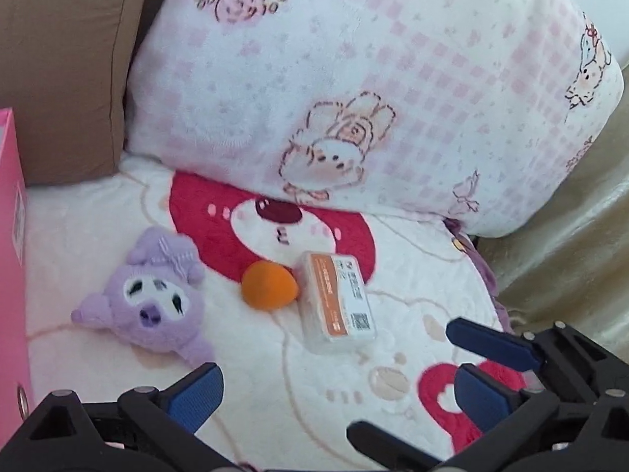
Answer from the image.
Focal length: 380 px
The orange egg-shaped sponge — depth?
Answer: 30.4 cm.
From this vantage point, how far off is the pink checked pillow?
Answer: 33.5 cm.
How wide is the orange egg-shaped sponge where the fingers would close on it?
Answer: 4.6 cm.
